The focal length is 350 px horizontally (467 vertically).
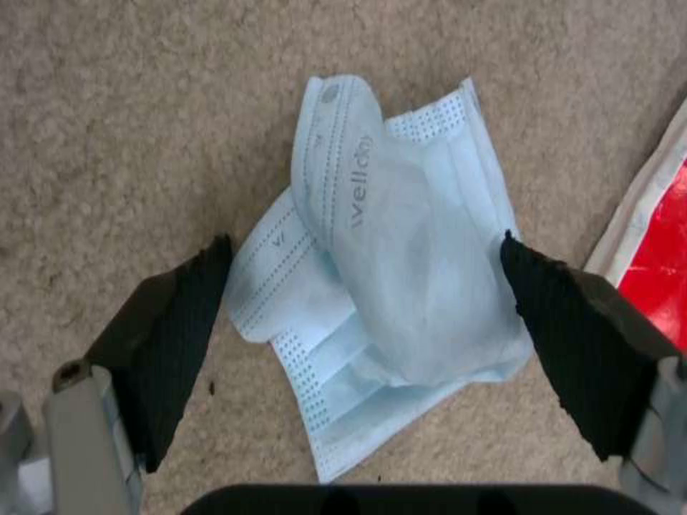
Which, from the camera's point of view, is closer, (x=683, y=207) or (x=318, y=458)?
(x=318, y=458)

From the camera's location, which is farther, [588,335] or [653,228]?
[653,228]

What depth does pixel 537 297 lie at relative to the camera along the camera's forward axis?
110 millimetres

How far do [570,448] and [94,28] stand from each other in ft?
0.84

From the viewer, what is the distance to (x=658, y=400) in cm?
7.1

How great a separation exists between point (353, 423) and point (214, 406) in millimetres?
59

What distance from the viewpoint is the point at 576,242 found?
17.0 centimetres

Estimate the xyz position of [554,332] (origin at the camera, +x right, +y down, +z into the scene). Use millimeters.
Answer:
(62, 16, 102)

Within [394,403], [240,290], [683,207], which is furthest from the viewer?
[683,207]

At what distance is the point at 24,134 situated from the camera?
4.32 inches

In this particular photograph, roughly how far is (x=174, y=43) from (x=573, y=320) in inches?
5.43

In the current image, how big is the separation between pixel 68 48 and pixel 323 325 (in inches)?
4.35

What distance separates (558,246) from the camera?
0.17m

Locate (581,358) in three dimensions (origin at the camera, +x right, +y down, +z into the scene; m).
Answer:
(0.063, 0.019, 0.091)

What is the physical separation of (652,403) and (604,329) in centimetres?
1.5

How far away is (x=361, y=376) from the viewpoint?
0.494 ft

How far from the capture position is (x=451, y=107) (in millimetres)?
135

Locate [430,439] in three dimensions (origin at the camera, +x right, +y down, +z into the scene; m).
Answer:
(0.045, 0.069, 0.178)

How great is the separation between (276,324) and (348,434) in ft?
0.17

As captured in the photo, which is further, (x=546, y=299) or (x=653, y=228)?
(x=653, y=228)

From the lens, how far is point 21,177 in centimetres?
11.2

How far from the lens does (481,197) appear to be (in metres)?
0.14

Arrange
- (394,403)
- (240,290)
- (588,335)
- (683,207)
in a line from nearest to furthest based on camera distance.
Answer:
(588,335)
(240,290)
(394,403)
(683,207)
